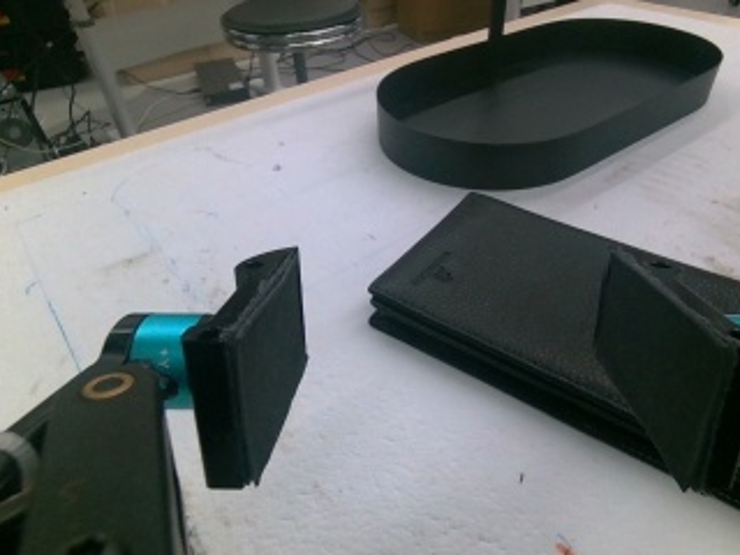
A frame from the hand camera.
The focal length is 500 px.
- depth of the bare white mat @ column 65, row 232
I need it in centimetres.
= 29.5
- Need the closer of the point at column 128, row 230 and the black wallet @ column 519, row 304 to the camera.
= black wallet @ column 519, row 304
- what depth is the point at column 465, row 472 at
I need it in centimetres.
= 16.5
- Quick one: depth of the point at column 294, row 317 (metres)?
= 0.096
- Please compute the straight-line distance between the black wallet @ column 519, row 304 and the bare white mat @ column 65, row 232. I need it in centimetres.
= 25.3
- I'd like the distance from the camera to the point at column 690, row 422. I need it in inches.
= 2.9
